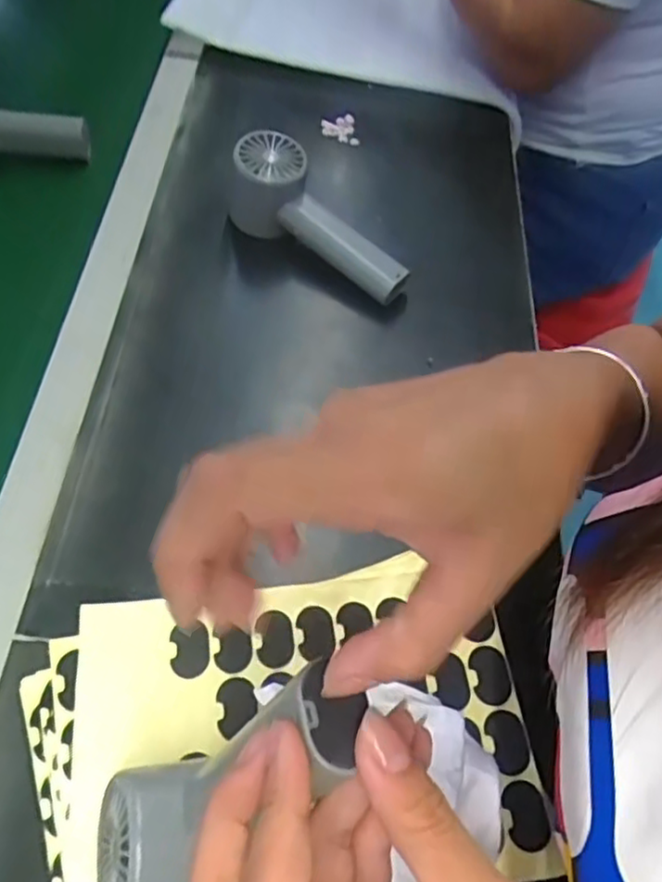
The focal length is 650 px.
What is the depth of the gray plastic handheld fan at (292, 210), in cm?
48.4
